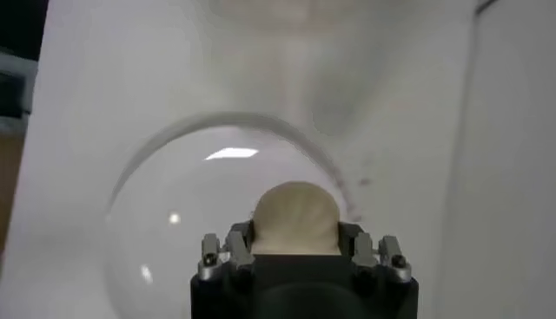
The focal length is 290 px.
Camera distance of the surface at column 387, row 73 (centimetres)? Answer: 44.8 cm
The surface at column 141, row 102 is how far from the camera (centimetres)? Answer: 37.5 cm
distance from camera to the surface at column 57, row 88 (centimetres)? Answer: 35.5 cm
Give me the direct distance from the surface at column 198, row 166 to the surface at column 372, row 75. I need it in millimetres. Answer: 296 mm
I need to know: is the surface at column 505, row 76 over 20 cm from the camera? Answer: Yes
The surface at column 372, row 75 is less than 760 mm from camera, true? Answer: Yes
